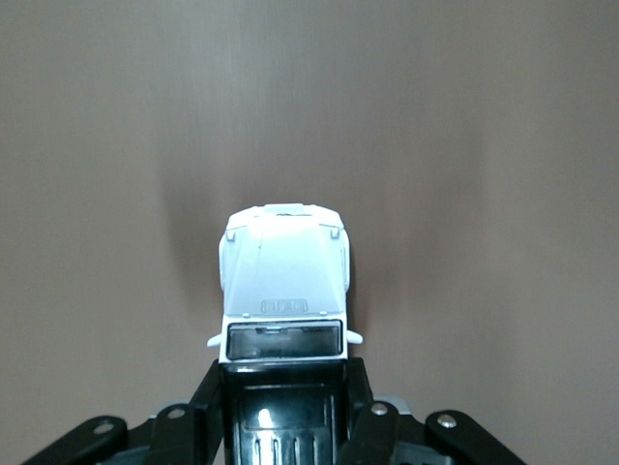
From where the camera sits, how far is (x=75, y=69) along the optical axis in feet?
0.518

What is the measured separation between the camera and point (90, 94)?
0.159 meters

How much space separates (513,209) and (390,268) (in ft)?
0.201

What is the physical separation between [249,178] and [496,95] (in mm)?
114

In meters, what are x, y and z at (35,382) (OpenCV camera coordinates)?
(-0.128, 0.067, 0.172)

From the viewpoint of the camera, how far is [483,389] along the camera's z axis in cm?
17.6

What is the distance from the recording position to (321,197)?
16.6cm

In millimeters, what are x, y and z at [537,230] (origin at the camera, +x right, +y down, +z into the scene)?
(102, -3, 169)

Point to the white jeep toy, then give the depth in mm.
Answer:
[284, 275], 146 mm

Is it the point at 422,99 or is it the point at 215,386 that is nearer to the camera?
the point at 215,386

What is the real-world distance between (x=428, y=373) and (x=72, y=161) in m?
0.187

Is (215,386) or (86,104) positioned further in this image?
(86,104)

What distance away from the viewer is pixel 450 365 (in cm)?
17.5

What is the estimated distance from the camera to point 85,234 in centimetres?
16.5

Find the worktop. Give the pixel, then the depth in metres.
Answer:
(484, 146), 0.165 metres

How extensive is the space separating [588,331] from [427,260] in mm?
85

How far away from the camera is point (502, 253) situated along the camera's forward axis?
0.170 metres

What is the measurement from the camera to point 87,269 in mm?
167
